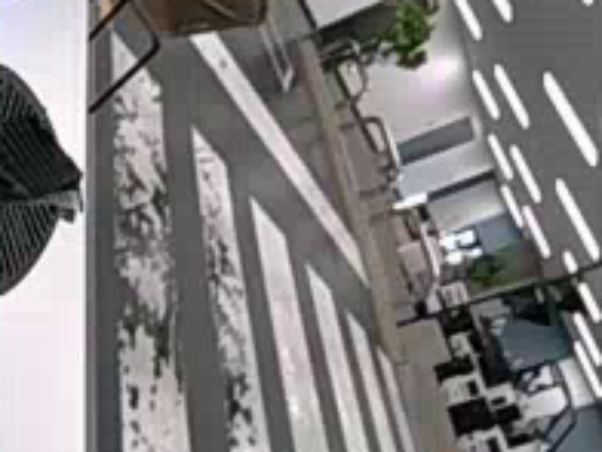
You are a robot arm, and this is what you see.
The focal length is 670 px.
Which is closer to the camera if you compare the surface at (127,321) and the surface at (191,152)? the surface at (127,321)
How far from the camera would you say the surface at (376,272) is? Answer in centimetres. 731 cm
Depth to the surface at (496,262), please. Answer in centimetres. 814 cm
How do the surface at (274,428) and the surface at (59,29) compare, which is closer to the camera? the surface at (59,29)
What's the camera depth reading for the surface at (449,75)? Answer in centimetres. 788 cm
